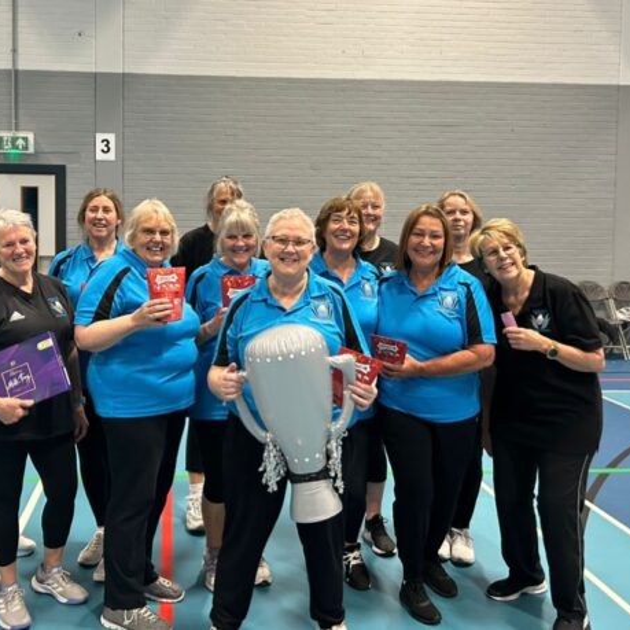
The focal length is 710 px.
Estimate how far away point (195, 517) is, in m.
4.39
